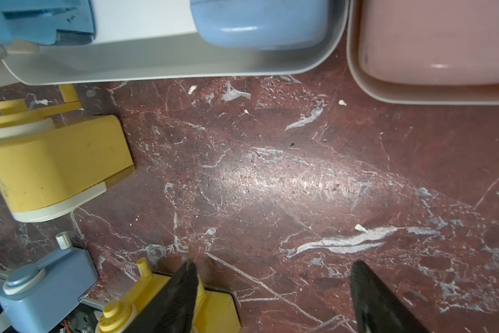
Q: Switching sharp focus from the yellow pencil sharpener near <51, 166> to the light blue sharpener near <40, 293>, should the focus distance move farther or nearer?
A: Farther
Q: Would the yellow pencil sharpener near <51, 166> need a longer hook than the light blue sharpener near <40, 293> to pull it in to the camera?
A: No
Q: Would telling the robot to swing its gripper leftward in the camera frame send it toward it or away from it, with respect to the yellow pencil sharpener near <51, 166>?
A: Toward it
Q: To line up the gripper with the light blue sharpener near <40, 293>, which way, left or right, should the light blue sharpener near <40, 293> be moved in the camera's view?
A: Right
